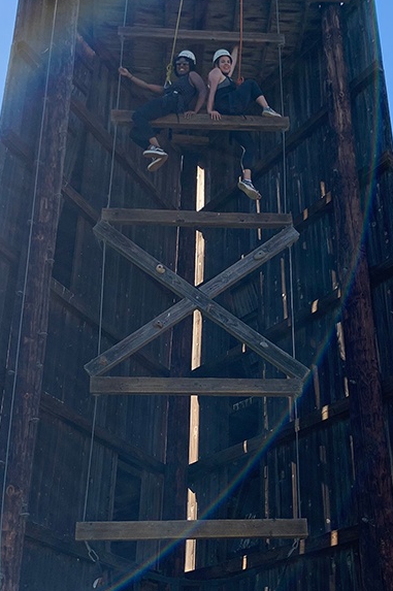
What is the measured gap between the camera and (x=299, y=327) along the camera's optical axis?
11.1m

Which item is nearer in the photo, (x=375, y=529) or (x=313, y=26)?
(x=375, y=529)

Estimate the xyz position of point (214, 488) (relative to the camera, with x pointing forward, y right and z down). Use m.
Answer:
(11.55, 0.24, 2.63)

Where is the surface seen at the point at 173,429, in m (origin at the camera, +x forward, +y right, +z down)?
(11.96, -0.32, 1.90)

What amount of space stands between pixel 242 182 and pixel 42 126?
2.68m

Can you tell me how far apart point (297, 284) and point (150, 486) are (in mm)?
3418

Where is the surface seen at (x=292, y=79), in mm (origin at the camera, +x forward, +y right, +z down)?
(12907, 1505, -3377)

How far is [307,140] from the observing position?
12.1 m

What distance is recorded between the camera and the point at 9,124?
33.4ft

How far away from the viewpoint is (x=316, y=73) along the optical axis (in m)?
12.3

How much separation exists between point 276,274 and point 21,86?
173 inches

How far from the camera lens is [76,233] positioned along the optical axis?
36.8 ft

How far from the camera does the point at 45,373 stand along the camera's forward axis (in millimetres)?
9890

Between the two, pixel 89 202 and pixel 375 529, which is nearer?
pixel 375 529

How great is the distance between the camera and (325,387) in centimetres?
1033

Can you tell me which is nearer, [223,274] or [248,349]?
[223,274]

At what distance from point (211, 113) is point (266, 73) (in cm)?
315

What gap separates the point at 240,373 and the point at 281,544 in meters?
2.66

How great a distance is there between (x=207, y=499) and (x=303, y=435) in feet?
6.50

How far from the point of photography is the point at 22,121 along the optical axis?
10.5 metres

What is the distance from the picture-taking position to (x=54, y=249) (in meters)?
10.0
